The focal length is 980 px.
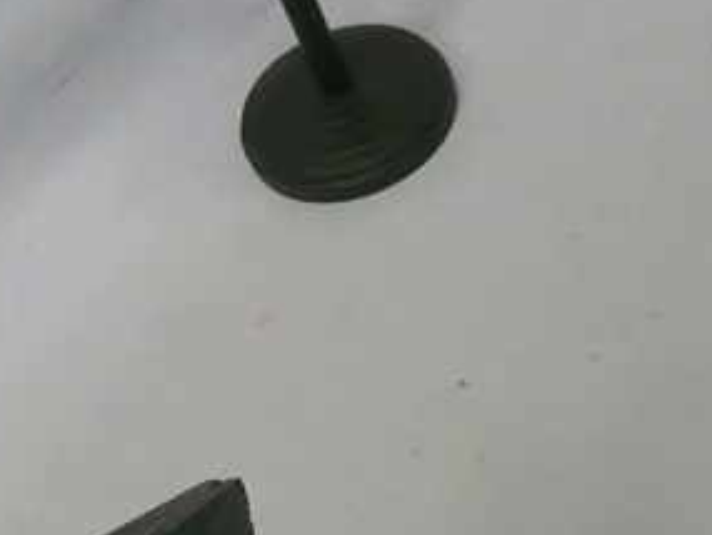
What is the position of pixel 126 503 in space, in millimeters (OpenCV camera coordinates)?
(-96, 101, 428)

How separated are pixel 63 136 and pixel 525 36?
0.865 ft

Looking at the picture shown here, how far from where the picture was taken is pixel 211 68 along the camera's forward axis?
1.936 ft

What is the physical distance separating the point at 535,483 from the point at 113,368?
21.2 cm

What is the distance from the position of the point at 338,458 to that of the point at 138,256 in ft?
0.555

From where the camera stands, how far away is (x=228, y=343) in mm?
464

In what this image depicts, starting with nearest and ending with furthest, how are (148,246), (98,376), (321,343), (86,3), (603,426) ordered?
1. (603,426)
2. (321,343)
3. (98,376)
4. (148,246)
5. (86,3)

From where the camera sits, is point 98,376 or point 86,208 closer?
point 98,376

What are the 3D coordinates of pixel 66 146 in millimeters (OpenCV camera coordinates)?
(-156, -64, 587)

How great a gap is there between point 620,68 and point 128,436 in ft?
0.960

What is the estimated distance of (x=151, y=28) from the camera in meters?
0.631

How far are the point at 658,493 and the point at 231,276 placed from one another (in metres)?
0.234

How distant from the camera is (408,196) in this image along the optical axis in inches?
19.02

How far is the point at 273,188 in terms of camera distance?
51.3 centimetres

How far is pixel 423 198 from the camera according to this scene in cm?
47.9

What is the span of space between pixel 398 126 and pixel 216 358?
14.4 centimetres

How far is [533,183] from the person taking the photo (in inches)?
18.19

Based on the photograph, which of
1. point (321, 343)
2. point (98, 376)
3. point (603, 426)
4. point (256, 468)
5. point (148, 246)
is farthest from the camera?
point (148, 246)

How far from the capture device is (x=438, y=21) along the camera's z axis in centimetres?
55.4

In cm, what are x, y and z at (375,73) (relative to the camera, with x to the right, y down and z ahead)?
(1.2, -9.7, 51.8)

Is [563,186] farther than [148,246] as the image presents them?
No

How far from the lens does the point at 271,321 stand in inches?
18.25

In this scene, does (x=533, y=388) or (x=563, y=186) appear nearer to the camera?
(x=533, y=388)
